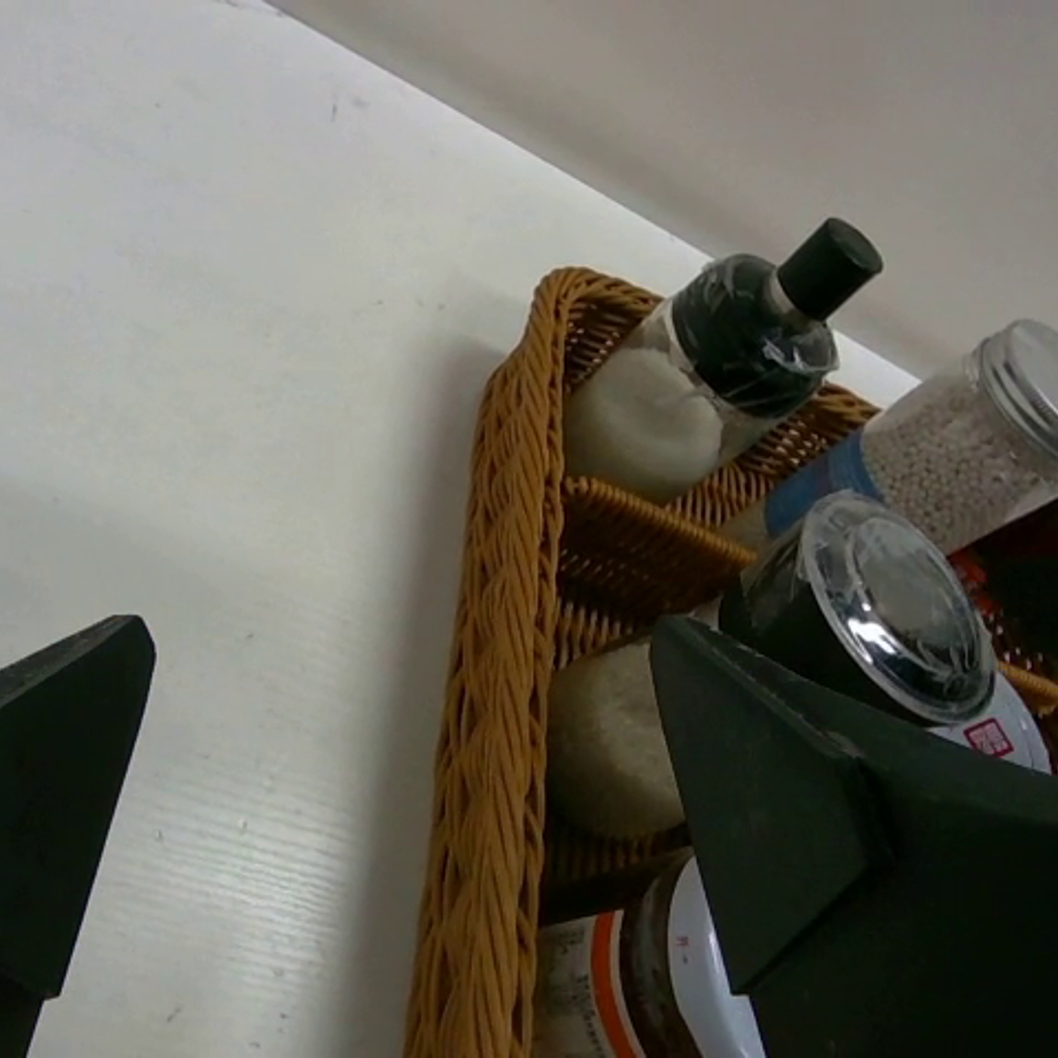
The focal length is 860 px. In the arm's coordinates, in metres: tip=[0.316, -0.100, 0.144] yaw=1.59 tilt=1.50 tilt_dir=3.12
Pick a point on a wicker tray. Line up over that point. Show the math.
Wicker tray: at (576, 563)
Where the gripper would land: (199, 833)
Gap right in the picture ≈ 0.123 m
Gap up in the picture ≈ 0.112 m
Picture right, in the arm's axes = (cos(yaw), sin(yaw)) = (cos(1.59), sin(1.59)) = (-0.019, 1.000)
Picture up, in the arm's axes = (-sin(yaw), cos(yaw)) = (-1.000, -0.019)
Move = gap right · picture right + gap up · picture up = 0.123 · (-0.019, 1.000) + 0.112 · (-1.000, -0.019) = (-0.114, 0.121) m
Goal = tip + move = (0.316, -0.100) + (-0.114, 0.121) = (0.202, 0.021) m
Length of the move = √((-0.114)² + 0.121²) = 0.166 m
Lined up before moving (within 0.02 m)? 0.166 ≥ 0.02, so no
